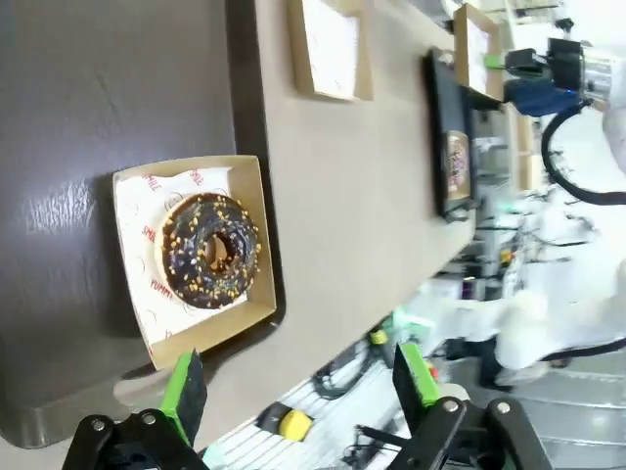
shallower of the boxed chocolate donut at pixel x=209, y=250 and pixel x=389, y=372:
the boxed chocolate donut at pixel x=209, y=250
distance camera to pixel x=120, y=57:
0.227 metres
pixel x=532, y=300 z-depth:
0.779 metres
nearest to cam (pixel x=281, y=237|pixel x=423, y=193):
pixel x=281, y=237
distance from camera to pixel x=293, y=276:
0.407 metres
